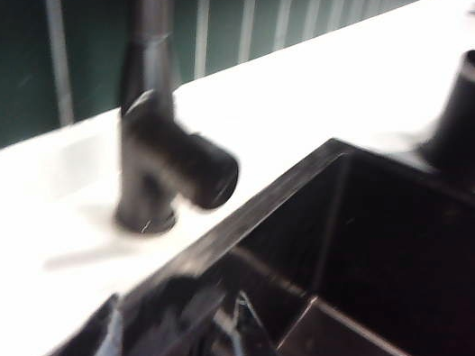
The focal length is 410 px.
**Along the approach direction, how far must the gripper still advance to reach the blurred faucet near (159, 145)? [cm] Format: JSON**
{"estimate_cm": 16.0}

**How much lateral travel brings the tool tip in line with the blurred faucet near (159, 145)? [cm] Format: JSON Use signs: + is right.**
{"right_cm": -2.9}

